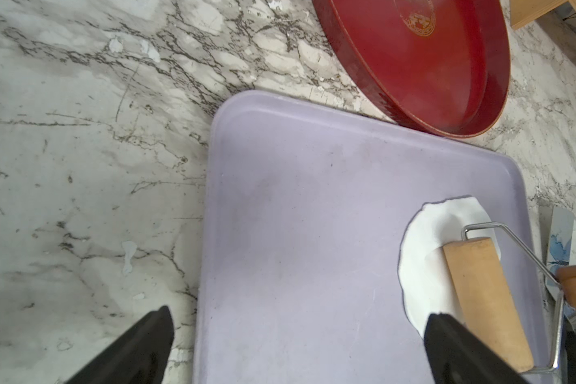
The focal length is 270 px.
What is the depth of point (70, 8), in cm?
15.1
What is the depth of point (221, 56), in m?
0.190
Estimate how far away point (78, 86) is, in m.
0.147
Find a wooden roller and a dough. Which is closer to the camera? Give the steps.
Wooden roller: pixel (484, 297), depth ≈ 23.2 cm
Dough: pixel (438, 222), depth ≈ 26.6 cm
Depths: 23.2 < 26.6
Closer: wooden roller
